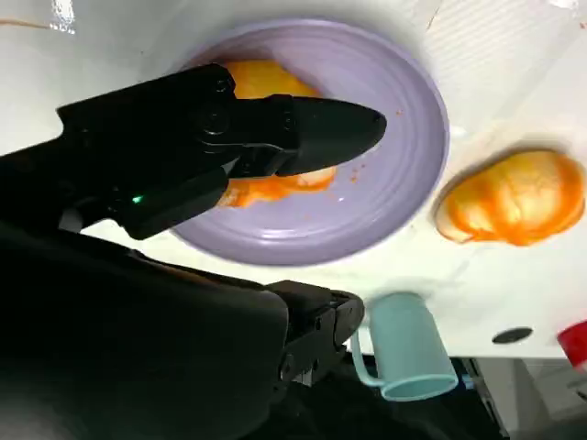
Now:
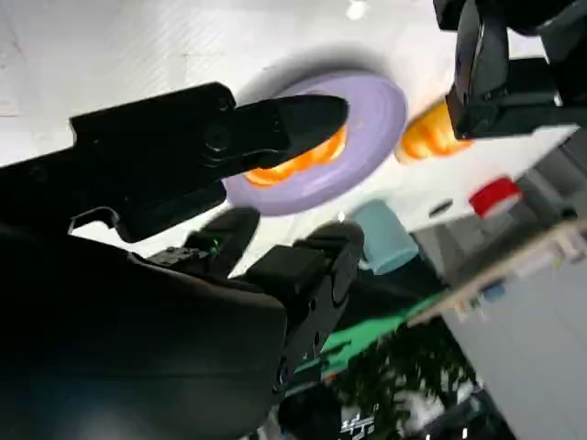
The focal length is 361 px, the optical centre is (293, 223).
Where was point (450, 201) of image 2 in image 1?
[528, 330]
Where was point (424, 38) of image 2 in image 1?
[488, 15]
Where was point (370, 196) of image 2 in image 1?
[397, 282]
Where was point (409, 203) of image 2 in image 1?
[461, 311]
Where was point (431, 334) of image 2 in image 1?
out of view
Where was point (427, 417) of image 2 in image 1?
out of view
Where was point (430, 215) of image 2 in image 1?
[495, 340]
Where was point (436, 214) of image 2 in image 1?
[503, 341]
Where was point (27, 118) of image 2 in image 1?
out of view
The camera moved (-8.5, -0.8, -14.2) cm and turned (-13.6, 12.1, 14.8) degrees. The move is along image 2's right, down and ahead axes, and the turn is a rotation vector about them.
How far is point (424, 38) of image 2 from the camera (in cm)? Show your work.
In image 1: (488, 15)
Lens distortion: small
With the camera's turn undone = (488, 15) rotated by (13.6, -12.1, -14.8) degrees = (351, -137)
Shift in y = -137 - 38 = -175 px
Pixels from centre = -137 - 223 = -360 px
Depth = (focal length × move down - pixels from centre × move ahead) / shift = (361 × (-0.8) - (-360) × (-14.2)) / (-175) = (-288.8 - 5112) / (-175) = -5400.8 / (-175) = 30.9 cm
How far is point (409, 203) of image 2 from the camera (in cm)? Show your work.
In image 1: (461, 311)
Lens distortion: small
With the camera's turn undone = (461, 311) rotated by (13.6, -12.1, -14.8) degrees = (379, 189)
Shift in x = 379 - 409 = -30 px
Pixels from centre = 379 - 293 = 86 px
Depth = (focal length × move right - pixels from centre × move ahead) / shift = (361 × (-8.5) - 86 × (-14.2)) / (-30) = (-3068.5 - (-1221.2)) / (-30) = -1847.3 / (-30) = 61.6 cm
